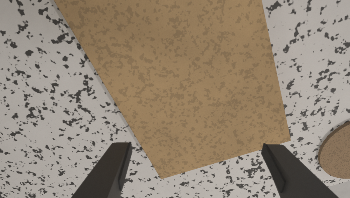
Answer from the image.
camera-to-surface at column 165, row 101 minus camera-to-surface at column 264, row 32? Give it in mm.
About 27 mm.
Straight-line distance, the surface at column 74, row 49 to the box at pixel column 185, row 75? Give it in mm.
About 104 mm.
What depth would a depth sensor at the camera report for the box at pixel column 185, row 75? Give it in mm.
About 184 mm.
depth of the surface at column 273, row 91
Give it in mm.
About 190 mm.
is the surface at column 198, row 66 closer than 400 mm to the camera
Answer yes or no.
Yes.
